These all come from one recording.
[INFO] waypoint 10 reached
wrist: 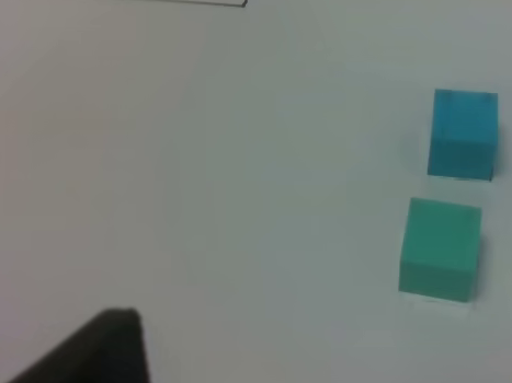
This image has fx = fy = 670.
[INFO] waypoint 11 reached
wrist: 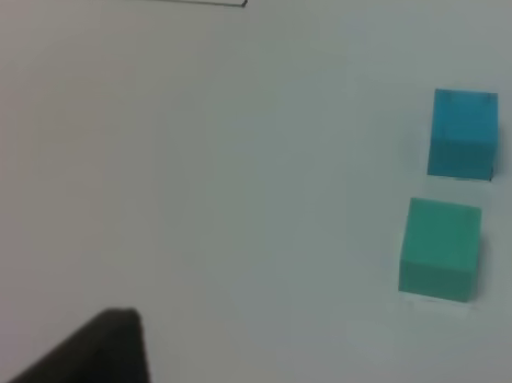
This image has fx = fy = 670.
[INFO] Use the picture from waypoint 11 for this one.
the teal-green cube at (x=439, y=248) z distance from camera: 14 in
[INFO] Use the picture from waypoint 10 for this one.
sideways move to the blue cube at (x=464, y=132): 3 in to the right
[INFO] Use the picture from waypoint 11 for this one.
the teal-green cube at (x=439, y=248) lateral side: Right
